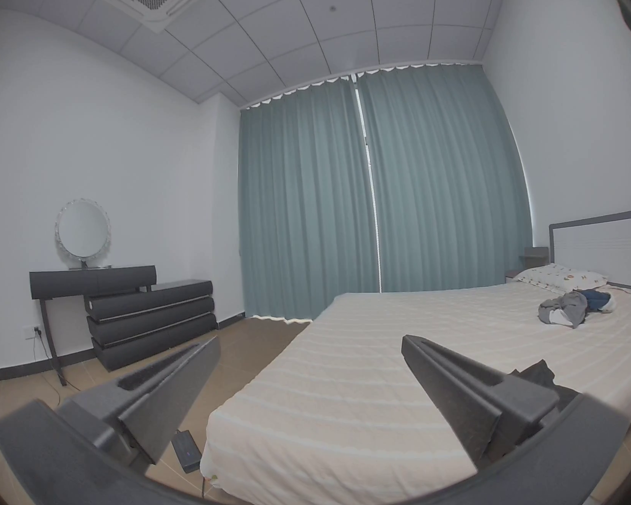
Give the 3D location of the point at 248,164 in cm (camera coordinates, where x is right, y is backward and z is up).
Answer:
(-86.1, -233.8, 112.9)

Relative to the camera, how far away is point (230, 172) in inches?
88.45

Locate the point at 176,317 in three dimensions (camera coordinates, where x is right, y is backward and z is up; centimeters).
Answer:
(-125.2, -151.9, -60.0)

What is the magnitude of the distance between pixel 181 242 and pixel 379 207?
214.1cm

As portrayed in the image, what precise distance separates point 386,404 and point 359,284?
1604 millimetres

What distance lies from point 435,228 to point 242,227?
2.166 metres

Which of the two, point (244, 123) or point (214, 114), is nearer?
point (214, 114)

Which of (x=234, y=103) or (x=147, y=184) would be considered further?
(x=234, y=103)

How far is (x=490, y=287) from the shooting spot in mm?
1268

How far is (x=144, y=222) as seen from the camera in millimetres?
1510

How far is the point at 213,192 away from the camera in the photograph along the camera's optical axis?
6.551ft

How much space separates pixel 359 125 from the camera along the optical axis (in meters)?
1.900

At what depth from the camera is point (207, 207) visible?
1.966 metres

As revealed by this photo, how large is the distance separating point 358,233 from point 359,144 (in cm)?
95.6

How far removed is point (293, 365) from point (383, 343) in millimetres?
357

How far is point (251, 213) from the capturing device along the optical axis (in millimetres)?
2326

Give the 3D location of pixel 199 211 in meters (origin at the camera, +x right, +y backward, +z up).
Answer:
(-1.300, -1.995, 0.458)

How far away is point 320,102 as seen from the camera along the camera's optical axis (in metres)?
2.026

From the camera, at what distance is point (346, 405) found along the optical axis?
0.410m

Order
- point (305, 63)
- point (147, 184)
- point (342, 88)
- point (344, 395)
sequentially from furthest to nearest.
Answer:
1. point (342, 88)
2. point (305, 63)
3. point (147, 184)
4. point (344, 395)

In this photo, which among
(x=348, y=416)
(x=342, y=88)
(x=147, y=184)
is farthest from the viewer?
(x=342, y=88)

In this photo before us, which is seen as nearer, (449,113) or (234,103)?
(449,113)

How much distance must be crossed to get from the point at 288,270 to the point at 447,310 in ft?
5.318
